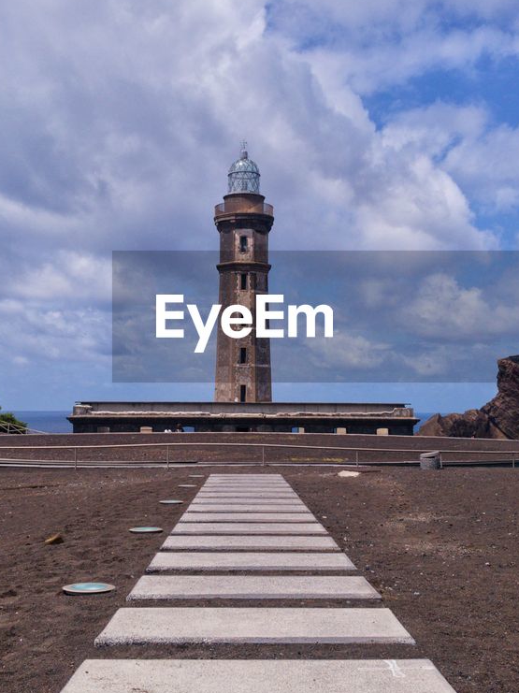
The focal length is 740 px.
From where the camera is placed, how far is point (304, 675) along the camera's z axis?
4289mm

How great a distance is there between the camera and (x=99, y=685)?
13.5 ft

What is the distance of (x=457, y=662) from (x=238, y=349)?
40807 mm

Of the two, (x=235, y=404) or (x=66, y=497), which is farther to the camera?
(x=235, y=404)

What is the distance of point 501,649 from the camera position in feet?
16.0

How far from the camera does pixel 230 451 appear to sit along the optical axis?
25.6 metres

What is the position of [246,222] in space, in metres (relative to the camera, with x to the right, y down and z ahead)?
(-0.83, -7.75, 45.59)

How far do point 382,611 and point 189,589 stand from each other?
161cm

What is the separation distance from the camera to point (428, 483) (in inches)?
603

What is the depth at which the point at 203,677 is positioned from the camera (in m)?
4.28

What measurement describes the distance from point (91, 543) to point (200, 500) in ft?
12.3

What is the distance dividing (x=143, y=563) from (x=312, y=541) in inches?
79.3

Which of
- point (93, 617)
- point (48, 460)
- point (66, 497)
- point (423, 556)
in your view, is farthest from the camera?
point (48, 460)

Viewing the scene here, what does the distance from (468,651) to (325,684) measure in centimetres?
117

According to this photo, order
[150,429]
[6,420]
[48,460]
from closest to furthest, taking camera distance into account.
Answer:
[48,460]
[150,429]
[6,420]

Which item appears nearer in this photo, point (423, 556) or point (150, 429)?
point (423, 556)

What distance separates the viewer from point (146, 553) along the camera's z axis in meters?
7.84

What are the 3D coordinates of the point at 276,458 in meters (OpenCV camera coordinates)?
(0.53, 3.63, 24.00)

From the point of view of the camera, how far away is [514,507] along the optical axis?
11481 mm

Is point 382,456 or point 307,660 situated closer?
point 307,660

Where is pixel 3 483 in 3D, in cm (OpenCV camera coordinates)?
(-601, 322, 1728)

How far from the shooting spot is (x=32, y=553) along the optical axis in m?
8.04

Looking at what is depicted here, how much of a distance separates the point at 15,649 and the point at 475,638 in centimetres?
306
